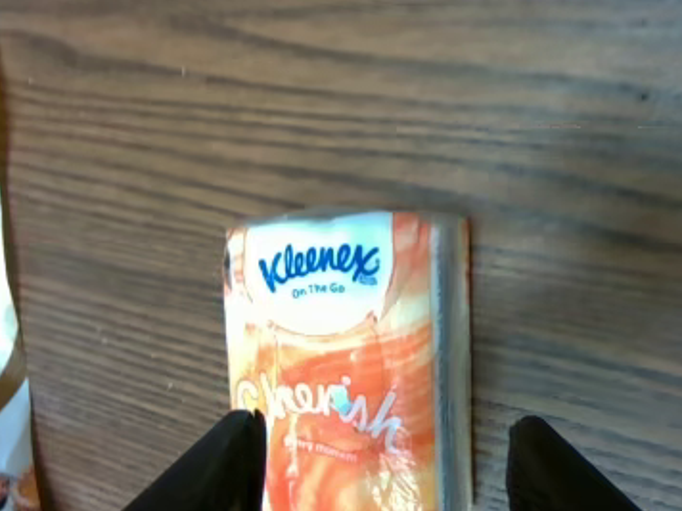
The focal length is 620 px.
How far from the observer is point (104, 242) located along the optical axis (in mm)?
194

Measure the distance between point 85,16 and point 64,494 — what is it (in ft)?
0.498

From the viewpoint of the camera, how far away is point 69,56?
7.57 inches

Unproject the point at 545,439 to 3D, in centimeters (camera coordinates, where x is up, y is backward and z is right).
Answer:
(-2.4, -8.1, 2.7)

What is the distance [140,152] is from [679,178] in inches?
5.66

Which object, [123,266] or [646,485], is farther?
[123,266]

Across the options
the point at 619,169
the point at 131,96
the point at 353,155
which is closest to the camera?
the point at 619,169

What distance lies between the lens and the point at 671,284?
130 mm

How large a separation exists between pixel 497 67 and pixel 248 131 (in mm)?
69

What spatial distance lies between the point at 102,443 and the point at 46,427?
23 millimetres

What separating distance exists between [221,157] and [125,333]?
6.3 cm

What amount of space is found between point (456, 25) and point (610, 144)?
0.045 m

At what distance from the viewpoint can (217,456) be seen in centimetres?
8.0

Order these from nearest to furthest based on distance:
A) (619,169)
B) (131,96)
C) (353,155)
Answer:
(619,169) → (353,155) → (131,96)

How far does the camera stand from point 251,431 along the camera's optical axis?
3.60 inches

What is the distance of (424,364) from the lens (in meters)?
0.130

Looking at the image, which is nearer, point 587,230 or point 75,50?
point 587,230

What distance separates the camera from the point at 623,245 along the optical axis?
133 millimetres

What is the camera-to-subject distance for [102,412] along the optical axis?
20.2 centimetres

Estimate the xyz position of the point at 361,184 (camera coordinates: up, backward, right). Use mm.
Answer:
(18, -158, 5)

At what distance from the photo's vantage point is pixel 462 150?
0.478 feet

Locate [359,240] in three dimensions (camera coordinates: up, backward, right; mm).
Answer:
(3, -132, 4)
